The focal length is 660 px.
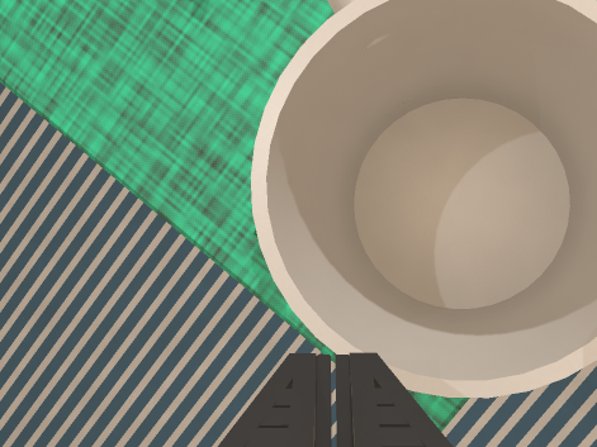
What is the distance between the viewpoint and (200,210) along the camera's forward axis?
239 millimetres

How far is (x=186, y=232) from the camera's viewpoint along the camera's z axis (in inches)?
9.45

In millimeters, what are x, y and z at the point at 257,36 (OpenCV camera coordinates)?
(-14, -66, 234)

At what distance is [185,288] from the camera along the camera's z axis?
3.435ft

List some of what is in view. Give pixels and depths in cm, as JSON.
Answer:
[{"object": "mug", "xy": [469, 175], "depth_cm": 21.3}]

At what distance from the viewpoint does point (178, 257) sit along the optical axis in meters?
1.050

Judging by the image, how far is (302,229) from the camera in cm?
14.4

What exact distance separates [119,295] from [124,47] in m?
0.876

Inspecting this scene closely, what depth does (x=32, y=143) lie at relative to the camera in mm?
1114

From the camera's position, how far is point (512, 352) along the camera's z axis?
12.9cm

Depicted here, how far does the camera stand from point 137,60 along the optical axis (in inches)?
9.65

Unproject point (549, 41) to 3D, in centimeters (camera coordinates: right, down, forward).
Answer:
(5.0, -3.6, 13.0)
